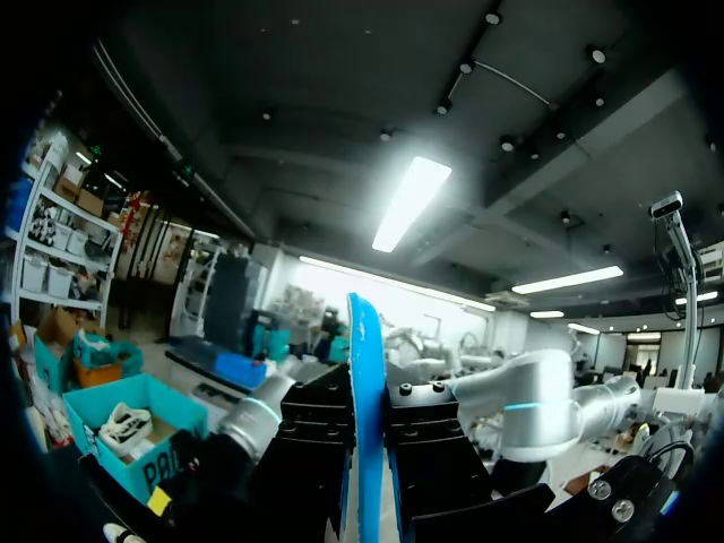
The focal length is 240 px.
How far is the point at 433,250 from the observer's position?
11.850 ft

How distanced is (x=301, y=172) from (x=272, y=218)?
1864mm

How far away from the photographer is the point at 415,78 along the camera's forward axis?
4.408 ft

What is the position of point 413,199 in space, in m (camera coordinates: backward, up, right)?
(-2.014, 0.692, 0.395)

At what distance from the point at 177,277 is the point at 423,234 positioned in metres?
4.234

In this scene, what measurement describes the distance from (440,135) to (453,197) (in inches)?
28.10

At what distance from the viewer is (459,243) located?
11.436 feet

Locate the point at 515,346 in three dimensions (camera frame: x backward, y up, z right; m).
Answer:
(-4.566, -1.566, 3.339)

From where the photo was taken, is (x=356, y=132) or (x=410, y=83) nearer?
(x=410, y=83)

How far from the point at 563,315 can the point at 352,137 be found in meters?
5.858

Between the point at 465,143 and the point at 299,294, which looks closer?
the point at 465,143

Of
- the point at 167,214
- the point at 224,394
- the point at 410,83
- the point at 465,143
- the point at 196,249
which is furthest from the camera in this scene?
the point at 196,249

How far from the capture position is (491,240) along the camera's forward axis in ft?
10.031

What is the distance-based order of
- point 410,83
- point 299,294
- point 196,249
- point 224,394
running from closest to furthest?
point 224,394 < point 410,83 < point 196,249 < point 299,294

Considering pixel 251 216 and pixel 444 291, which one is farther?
pixel 444 291

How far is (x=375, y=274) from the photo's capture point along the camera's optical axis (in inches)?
185.38

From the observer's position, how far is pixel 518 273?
3776 mm

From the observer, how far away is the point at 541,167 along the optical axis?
139.4 cm

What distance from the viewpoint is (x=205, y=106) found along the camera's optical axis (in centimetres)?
175.7

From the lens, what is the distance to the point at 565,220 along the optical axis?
2.175 meters

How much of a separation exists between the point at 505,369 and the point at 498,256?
368.9 centimetres

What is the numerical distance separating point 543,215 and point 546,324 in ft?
12.287

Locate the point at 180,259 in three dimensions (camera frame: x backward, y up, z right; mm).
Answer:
(-3219, 322, -3286)
